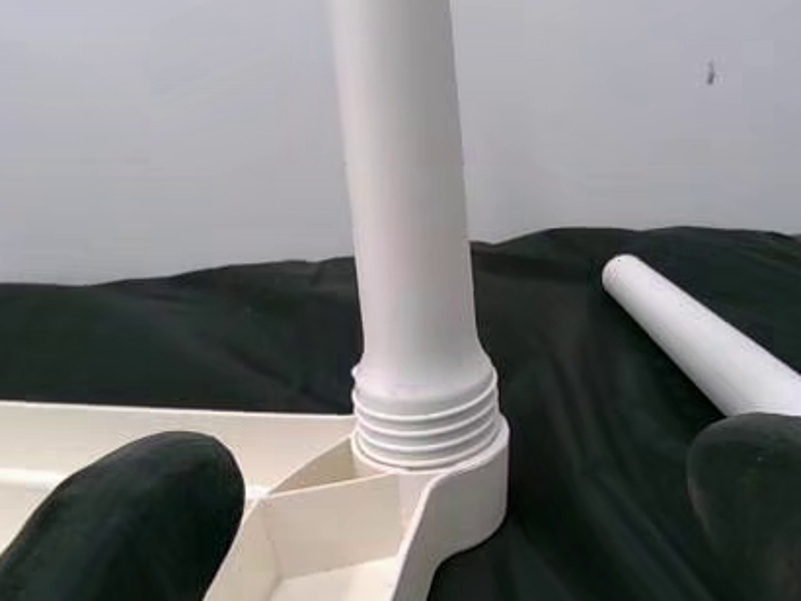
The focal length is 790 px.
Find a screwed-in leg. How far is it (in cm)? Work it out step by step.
Position in the image: (400, 170)
Edge pixels: (350, 193), (465, 186)
Size in pixels = sqrt((465 - 350)**2 + (193 - 186)**2) = 115 px
Real size ~ 3.4 cm
Depth = focal length * real size / size in pixels = 790 * 3.4 / 115 = 23.4 cm
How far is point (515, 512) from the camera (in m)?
0.30
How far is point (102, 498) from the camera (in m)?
0.08
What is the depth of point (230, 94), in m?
0.51
